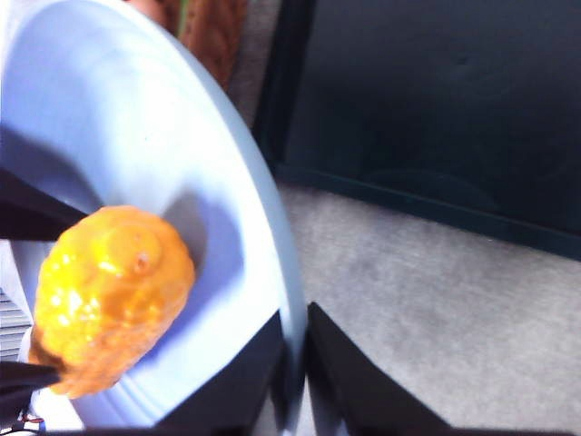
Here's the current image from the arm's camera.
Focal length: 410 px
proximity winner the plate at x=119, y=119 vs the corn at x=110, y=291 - The corn.
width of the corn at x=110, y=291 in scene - 0.044 m.
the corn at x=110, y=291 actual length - 0.065 m.
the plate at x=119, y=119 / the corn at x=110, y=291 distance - 0.069 m.
